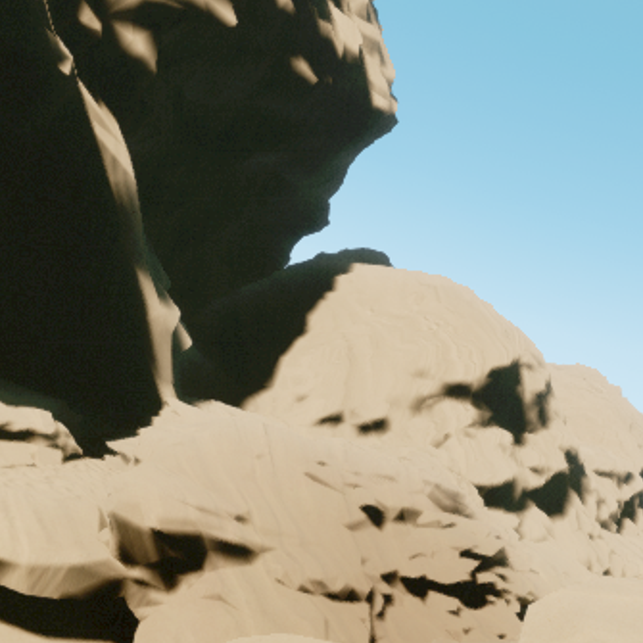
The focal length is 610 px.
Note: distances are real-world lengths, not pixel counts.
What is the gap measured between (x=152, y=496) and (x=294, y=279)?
21533 mm

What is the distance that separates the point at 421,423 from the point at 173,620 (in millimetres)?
16930

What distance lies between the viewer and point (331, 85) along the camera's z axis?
1364 inches

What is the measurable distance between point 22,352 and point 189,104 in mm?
15084

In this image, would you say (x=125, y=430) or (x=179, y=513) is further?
(x=125, y=430)

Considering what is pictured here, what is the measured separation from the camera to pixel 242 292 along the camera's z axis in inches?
1228

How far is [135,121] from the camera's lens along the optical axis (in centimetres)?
2332

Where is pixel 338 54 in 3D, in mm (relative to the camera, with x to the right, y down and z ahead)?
(1163, -15784, 35472)

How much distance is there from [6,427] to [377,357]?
1631 cm

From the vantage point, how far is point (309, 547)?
1598cm

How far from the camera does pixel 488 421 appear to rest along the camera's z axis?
30403 millimetres

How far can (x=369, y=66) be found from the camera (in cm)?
4173

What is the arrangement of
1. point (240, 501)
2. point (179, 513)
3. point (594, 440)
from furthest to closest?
point (594, 440), point (240, 501), point (179, 513)

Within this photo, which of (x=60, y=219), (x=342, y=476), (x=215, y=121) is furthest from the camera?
(x=215, y=121)

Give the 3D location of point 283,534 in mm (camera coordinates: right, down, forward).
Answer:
(-822, 5174, 15661)

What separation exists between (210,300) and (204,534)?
20417mm

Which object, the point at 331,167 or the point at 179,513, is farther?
the point at 331,167

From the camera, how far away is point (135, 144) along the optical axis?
84.8ft

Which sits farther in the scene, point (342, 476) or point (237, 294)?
point (237, 294)

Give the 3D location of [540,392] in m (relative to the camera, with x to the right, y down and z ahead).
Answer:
(13.04, 4.14, 35.16)

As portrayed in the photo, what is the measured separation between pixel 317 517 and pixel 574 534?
2304 cm

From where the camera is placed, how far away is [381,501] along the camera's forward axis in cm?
1920

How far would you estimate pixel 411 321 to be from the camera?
3064cm
